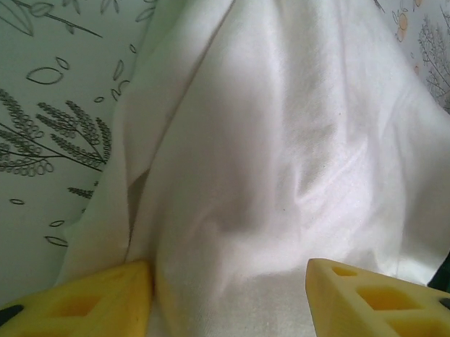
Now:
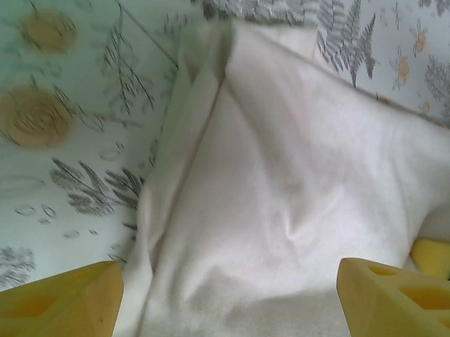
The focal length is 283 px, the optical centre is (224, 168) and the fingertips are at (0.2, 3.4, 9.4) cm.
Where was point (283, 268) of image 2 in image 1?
[285, 238]
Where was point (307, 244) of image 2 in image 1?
[313, 211]
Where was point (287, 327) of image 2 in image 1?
[286, 311]
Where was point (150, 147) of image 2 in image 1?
[113, 72]
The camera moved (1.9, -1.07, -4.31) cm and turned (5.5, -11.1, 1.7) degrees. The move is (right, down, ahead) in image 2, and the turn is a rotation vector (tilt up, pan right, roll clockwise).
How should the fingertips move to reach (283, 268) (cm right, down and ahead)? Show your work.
Same point in image 1: (285, 238)
Lens distortion: small
Without the rotation = (285, 238) rotated by (-5.5, 11.1, -1.7) degrees = (351, 271)
Disparity in x = 351 - 283 = 68 px
Pixels from centre = 351 - 224 = 127 px
Depth = (focal length × move right - pixels from centre × move ahead) / disparity = (283 × 1.9 - 127 × (-4.31)) / 68 = (537.7 - (-547.37)) / 68 = 1085.07 / 68 = 16.0 cm
Right of the camera = (x - centre x) × depth / focal length = (283 - 224) × 16.0 / 283 = 3.3 cm
Down from the camera = (y - centre y) × depth / focal length = (268 - 168) × 16.0 / 283 = 5.7 cm
Offset = (right, down, depth) - fingertips = (3.3, 5.7, 16.0) - (0.2, 3.4, 9.4) = (3.1, 2.3, 6.6) cm
Would the fingertips close on that exact spot? no
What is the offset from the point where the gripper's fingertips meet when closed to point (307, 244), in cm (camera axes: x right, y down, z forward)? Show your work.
Same point in image 1: (313, 211)
Lens distortion: small
Without the rotation = (313, 211) rotated by (-5.5, 11.1, -1.7) degrees = (383, 241)
Disparity in x = 383 - 307 = 76 px
Pixels from centre = 383 - 224 = 159 px
Depth = (focal length × move right - pixels from centre × move ahead) / disparity = (283 × 1.9 - 159 × (-4.31)) / 76 = (537.7 - (-685.29)) / 76 = 1222.99 / 76 = 16.1 cm
Right of the camera = (x - centre x) × depth / focal length = (307 - 224) × 16.1 / 283 = 4.7 cm
Down from the camera = (y - centre y) × depth / focal length = (244 - 168) × 16.1 / 283 = 4.3 cm
Offset = (right, down, depth) - fingertips = (4.7, 4.3, 16.1) - (0.2, 3.4, 9.4) = (4.5, 0.9, 6.7) cm
Would the fingertips close on that exact spot? no
